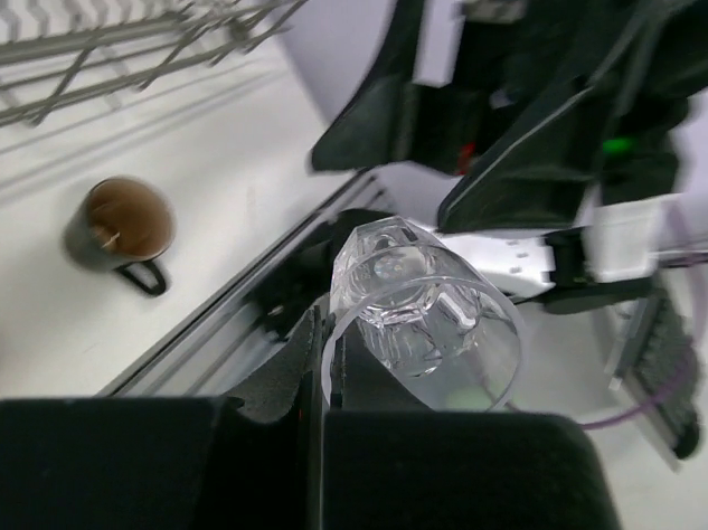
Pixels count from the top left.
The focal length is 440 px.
How far off is the surface at (666, 155) from whoever took this picture? Roughly is fine. Spell it out.
twenty-nine centimetres
Quick one: the surface at (458, 72) or the surface at (66, 492), which is farther out from the camera?
the surface at (458, 72)
Distance of the surface at (113, 486) from the lens? Roughly is fine. Spell it out.
three centimetres
which one is more distant the surface at (277, 193) or the surface at (167, 314)
the surface at (277, 193)
How far into the scene is the surface at (223, 359), counting from the camera? Roughly is fine. Spell it out.
forty-six centimetres
From the surface at (277, 193), how far is the surface at (223, 359)? Roughly is fine. Spell it out.
twenty-four centimetres
Give the 3D distance separating the surface at (666, 155) and the surface at (167, 314). Roughly is fine. Spell it out.
forty-three centimetres
